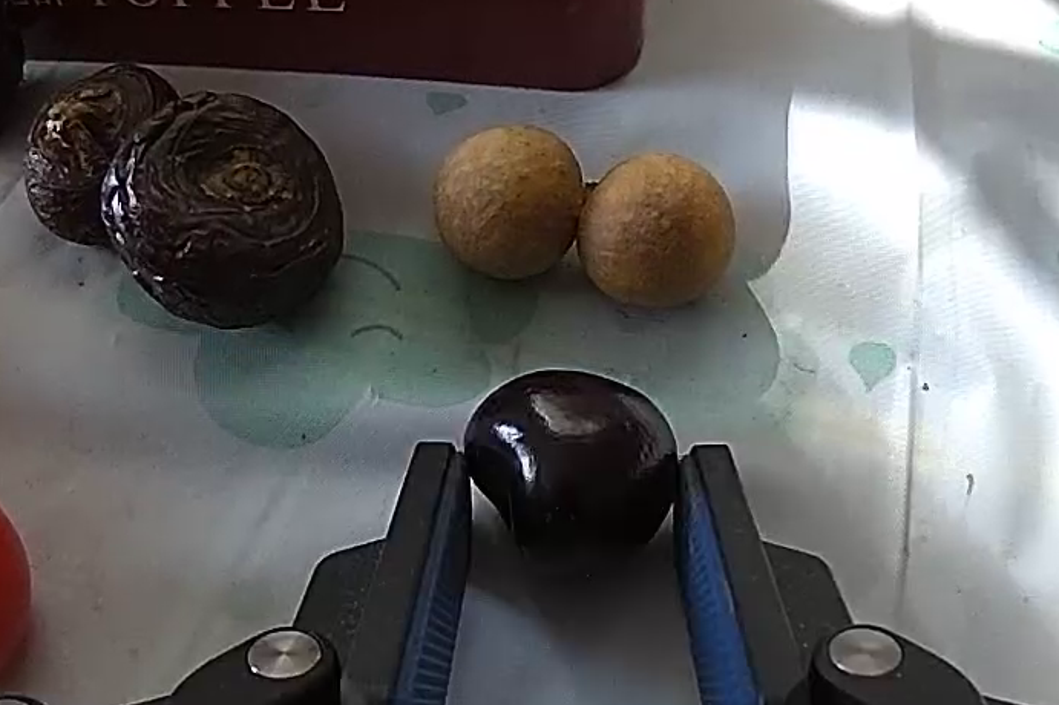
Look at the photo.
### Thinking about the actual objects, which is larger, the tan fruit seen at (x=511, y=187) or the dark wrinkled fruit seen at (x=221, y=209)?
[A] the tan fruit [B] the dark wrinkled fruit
B

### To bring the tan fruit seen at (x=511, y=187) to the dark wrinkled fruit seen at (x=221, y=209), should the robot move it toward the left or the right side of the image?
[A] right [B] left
B

